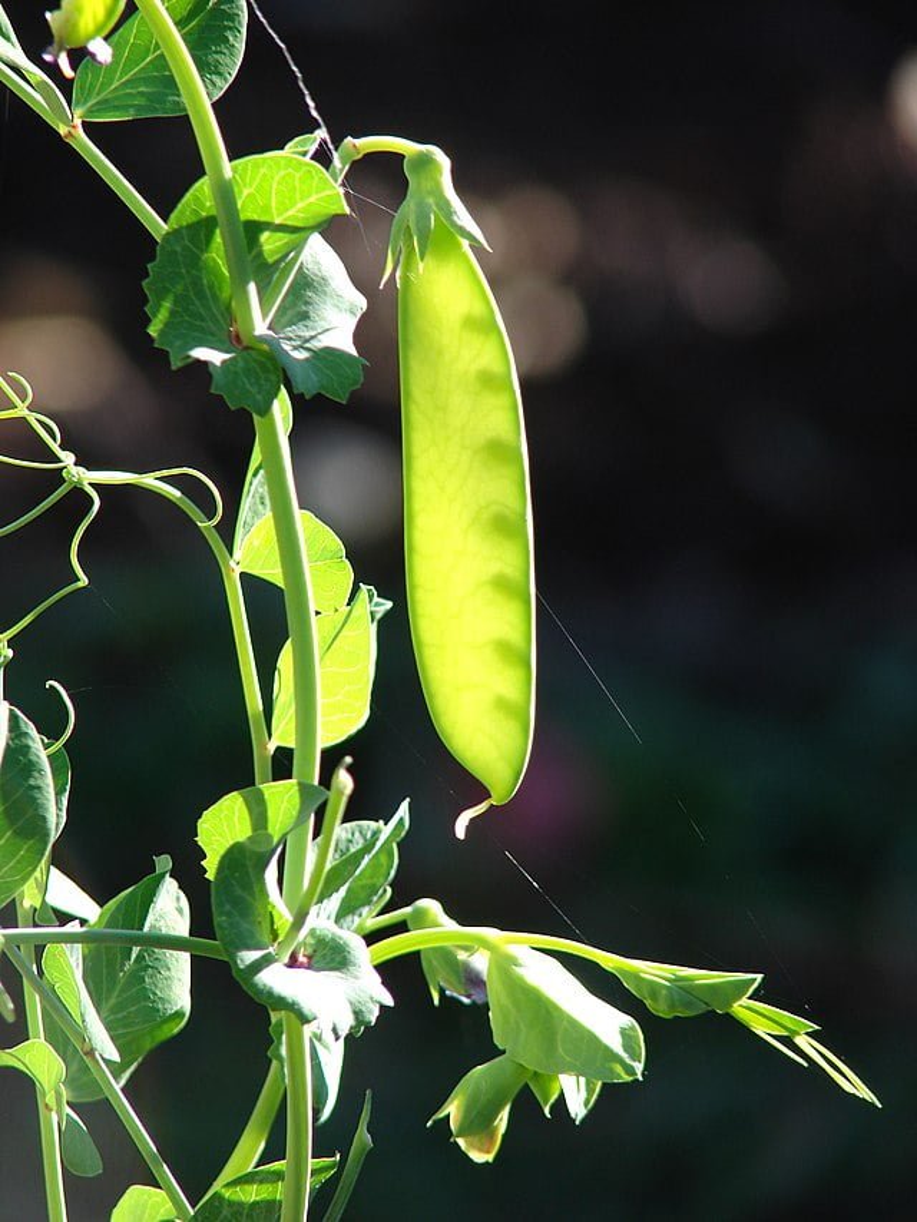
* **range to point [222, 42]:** 27.0 cm
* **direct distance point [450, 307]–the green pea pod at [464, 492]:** 2.4 cm
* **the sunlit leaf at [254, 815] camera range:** 24.6 cm
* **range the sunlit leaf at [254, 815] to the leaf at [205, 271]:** 6.3 cm
